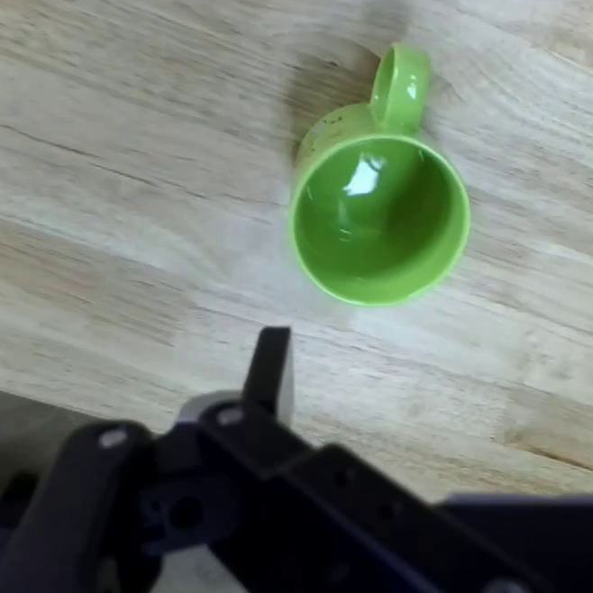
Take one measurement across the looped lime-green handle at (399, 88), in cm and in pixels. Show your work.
True span ~ 4.2 cm
Edge pixels: (391, 130), (408, 45)
Apparent span = sqrt((408 - 391)**2 + (130 - 45)**2) = 87 px
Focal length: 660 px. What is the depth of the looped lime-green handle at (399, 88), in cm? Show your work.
Distance from the camera = focal length * true span / apparent span = 660 * 4.2 / 87 = 31.9 cm
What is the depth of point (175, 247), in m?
0.407
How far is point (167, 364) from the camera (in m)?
0.440
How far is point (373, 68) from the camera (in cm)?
37.1
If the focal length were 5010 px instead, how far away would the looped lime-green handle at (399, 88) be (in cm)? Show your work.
Distance from the camera = focal length * true span / apparent span = 5010 * 4.2 / 87 = 241.9 cm
